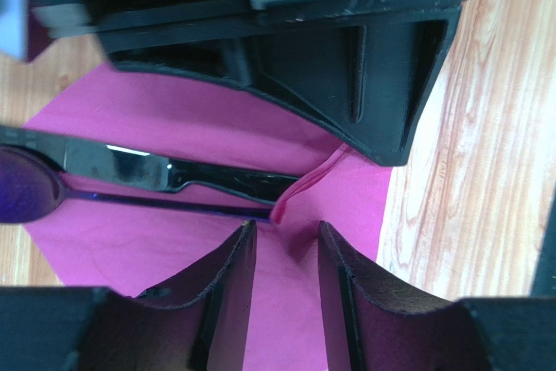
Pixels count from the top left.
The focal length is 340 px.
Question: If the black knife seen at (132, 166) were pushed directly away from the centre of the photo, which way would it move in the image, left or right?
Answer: Left

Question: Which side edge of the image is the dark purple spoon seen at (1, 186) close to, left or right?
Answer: Left

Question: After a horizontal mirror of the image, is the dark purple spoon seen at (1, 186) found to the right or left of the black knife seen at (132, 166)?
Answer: Right

